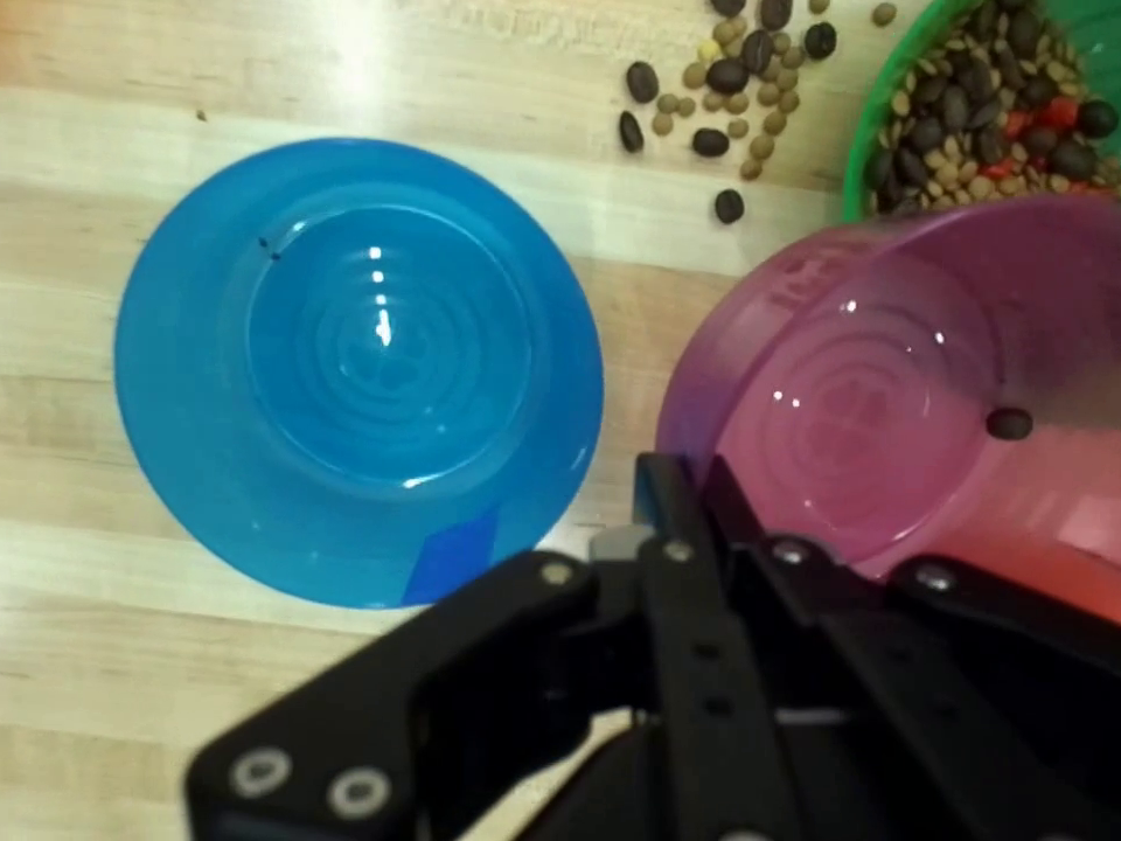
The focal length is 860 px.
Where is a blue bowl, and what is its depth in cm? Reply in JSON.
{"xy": [362, 366], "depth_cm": 25.3}
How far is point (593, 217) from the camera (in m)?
0.24
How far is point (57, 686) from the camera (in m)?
0.29
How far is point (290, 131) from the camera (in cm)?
23.6
